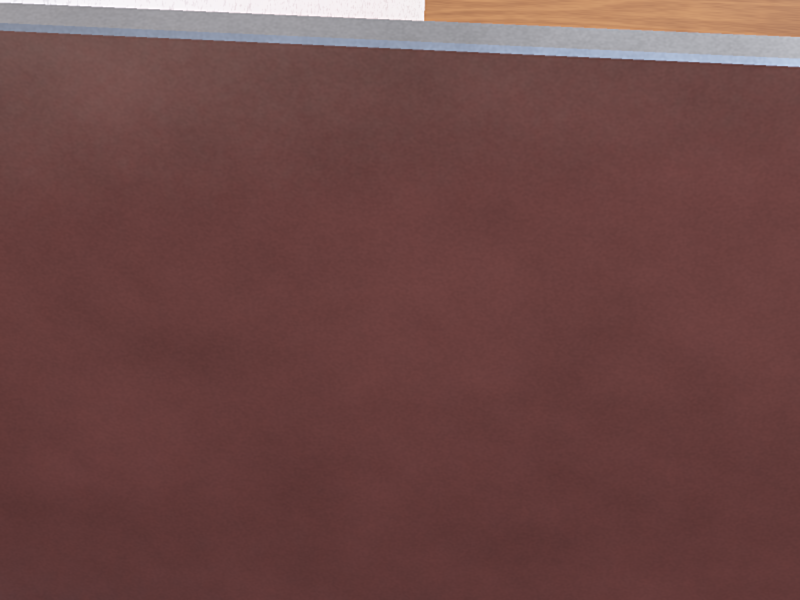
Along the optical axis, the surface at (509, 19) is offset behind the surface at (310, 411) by 243.6 centimeters.
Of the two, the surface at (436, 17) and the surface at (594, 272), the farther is the surface at (436, 17).
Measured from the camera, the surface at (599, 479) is 42.3 centimeters away.
